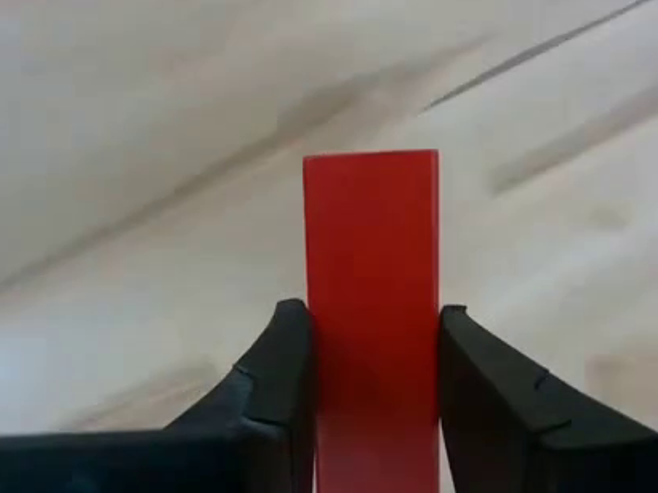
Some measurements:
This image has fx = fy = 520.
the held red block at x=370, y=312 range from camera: 9cm
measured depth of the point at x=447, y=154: 20cm
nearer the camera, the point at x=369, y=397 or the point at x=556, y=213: The point at x=369, y=397
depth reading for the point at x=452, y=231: 21cm
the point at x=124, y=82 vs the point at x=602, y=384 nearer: The point at x=124, y=82
